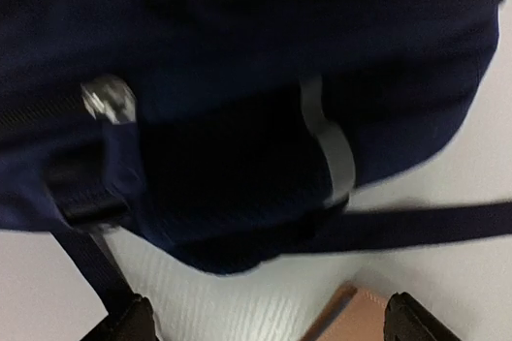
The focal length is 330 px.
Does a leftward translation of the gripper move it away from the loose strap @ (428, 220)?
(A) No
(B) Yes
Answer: B
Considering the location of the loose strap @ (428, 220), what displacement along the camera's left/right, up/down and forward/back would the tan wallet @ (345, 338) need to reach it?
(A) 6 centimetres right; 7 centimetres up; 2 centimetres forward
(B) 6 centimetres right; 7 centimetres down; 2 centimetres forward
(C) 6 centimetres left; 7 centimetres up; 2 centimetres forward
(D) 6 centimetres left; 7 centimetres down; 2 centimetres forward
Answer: A
